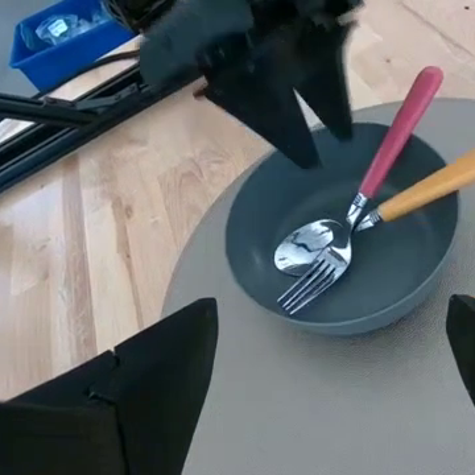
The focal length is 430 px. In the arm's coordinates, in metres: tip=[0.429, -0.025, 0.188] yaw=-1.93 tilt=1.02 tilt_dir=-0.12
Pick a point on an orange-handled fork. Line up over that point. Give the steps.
Orange-handled fork: pixel (453, 178)
Going straight down, the gripper lands at: (423, 441)
Offset right in the picture ≈ 0.049 m
Offset up in the picture ≈ 0.133 m
Picture right, in the arm's axes = (cos(yaw), sin(yaw)) = (cos(-1.93), sin(-1.93)) = (-0.352, -0.936)
Picture up, in the arm's axes = (-sin(yaw), cos(yaw)) = (0.936, -0.352)
Move = offset right × picture right + offset up × picture up = 0.049 × (-0.352, -0.936) + 0.133 × (0.936, -0.352) = (0.107, -0.093) m
New position = tip + move = (0.429, -0.025) + (0.107, -0.093) = (0.536, -0.118) m
Distance to move = √(0.107² + (-0.093)²) = 0.142 m
Already lined up (within 0.02 m)? 0.142 ≥ 0.02, so no
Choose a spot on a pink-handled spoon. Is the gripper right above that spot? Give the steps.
Pink-handled spoon: pixel (393, 132)
Going straight down, the gripper lands at: (423, 441)
Offset right in the picture ≈ 0.020 m, after correcting for the viewing angle (in raw pixels, the point is left of the landing spot)
Offset up in the picture ≈ 0.180 m
Picture right, in the arm's axes = (cos(yaw), sin(yaw)) = (cos(-1.93), sin(-1.93)) = (-0.352, -0.936)
Picture up, in the arm's axes = (-sin(yaw), cos(yaw)) = (0.936, -0.352)
Move = offset right × picture right + offset up × picture up = 0.020 × (-0.352, -0.936) + 0.180 × (0.936, -0.352) = (0.161, -0.082) m
New position = tip + move = (0.429, -0.025) + (0.161, -0.082) = (0.590, -0.107) m
Distance to move = √(0.161² + (-0.082)²) = 0.181 m
Lined up (within 0.02 m)? 0.181 ≥ 0.02, so no
